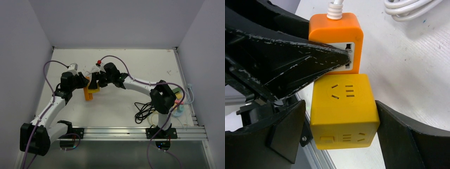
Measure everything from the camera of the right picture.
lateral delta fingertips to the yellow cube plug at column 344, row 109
Right: 0.5 centimeters
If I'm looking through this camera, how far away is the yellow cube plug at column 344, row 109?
12.0 centimeters
